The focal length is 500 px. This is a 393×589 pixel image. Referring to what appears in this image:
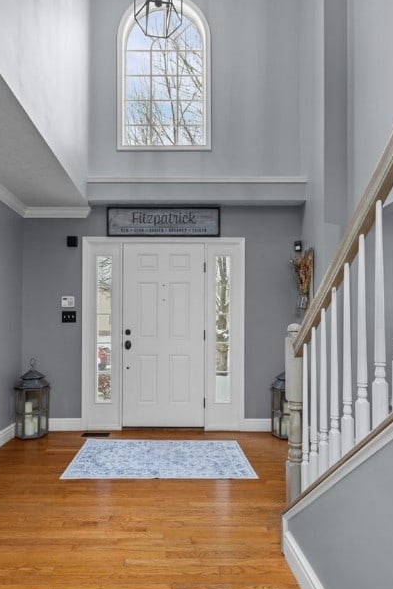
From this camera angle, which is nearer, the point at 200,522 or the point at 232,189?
the point at 200,522

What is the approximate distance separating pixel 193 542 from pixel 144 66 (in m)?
4.62

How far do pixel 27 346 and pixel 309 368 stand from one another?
3.53 meters

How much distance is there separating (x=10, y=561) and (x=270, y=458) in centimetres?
238

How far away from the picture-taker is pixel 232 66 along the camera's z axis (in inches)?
206

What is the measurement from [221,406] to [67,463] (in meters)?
1.80

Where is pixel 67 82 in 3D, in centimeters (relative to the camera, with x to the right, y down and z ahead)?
(-102, -167, 397)

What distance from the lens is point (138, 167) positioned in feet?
17.0

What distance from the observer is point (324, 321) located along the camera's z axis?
2.07 metres

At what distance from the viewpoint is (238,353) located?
5.22m

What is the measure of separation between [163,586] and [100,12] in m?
5.23

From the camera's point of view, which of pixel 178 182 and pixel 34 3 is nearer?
pixel 34 3

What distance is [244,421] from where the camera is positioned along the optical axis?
16.9 feet

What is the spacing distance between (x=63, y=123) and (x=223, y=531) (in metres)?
3.06

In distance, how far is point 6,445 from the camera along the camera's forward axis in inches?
177

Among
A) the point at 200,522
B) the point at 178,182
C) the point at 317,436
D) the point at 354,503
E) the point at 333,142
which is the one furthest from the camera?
the point at 178,182

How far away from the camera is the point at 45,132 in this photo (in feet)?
10.6

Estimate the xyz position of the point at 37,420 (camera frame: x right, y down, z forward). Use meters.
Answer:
(-1.56, 1.24, 4.84)

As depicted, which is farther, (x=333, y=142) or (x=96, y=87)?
(x=96, y=87)

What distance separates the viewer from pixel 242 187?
198 inches

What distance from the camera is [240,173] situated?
516 cm

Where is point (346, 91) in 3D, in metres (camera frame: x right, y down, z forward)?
(1.23, -1.67, 4.24)

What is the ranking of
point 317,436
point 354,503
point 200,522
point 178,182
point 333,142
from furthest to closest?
point 178,182 > point 333,142 > point 200,522 > point 317,436 > point 354,503
